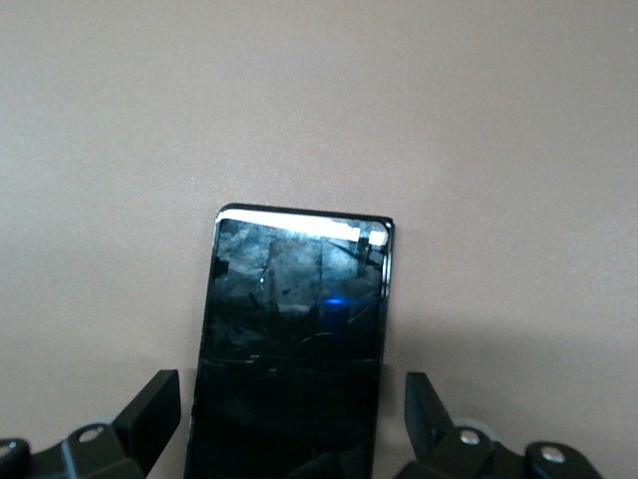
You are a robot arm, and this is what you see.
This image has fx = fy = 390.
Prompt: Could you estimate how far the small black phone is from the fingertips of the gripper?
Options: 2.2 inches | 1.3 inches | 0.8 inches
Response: 0.8 inches

